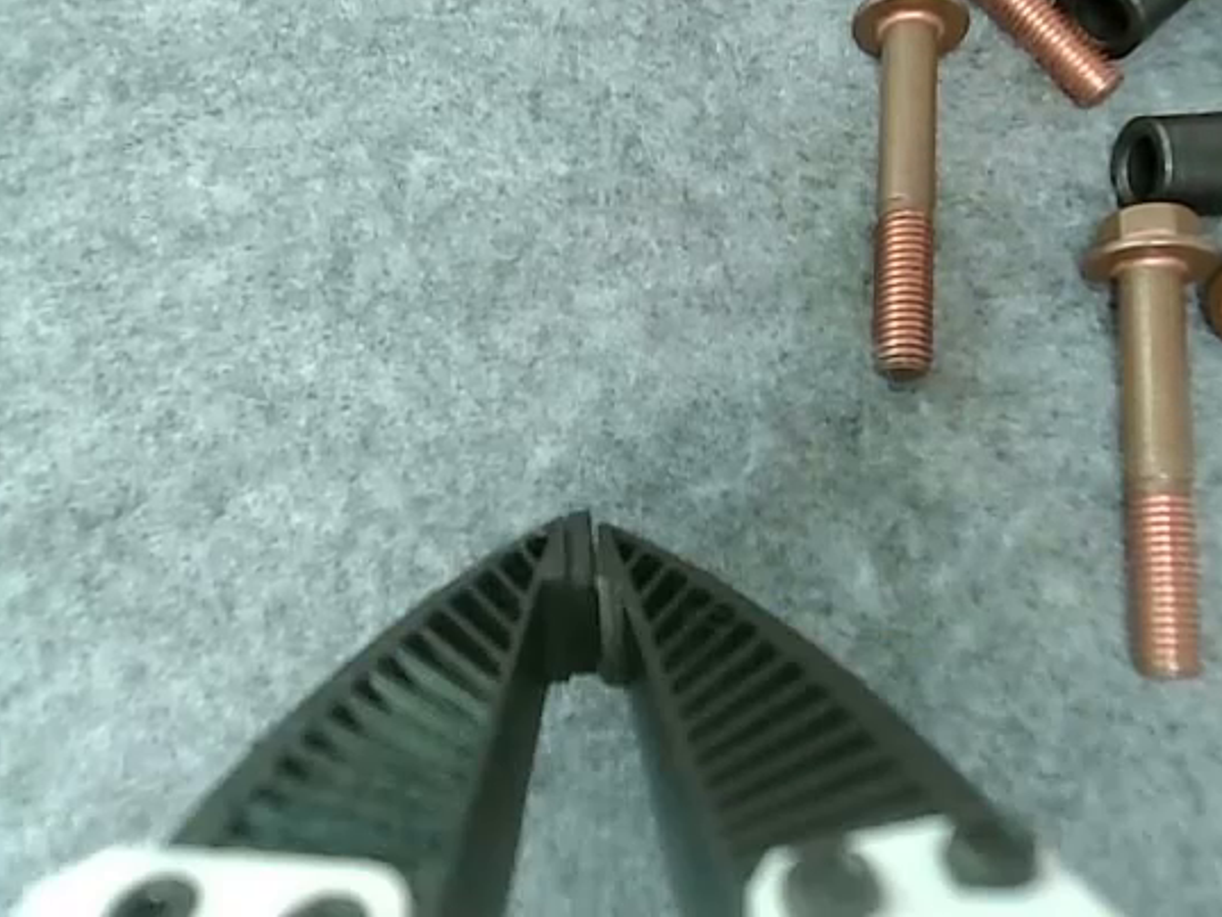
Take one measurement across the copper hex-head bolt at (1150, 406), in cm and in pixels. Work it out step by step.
Actual size ≈ 7.4 cm
Opposite edges: (1150, 205), (1150, 674)
Apparent size = 674 − 205 = 469 px
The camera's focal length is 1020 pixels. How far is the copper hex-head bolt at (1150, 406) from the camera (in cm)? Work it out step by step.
Depth = focal length × actual size / apparent size = 1020 × 7.4 / 469 = 16.1 cm
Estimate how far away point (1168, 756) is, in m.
0.153
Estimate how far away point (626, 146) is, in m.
0.186
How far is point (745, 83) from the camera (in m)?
0.192
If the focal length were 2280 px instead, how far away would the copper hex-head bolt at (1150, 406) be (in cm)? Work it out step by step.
Depth = focal length × actual size / apparent size = 2280 × 7.4 / 469 = 36.0 cm
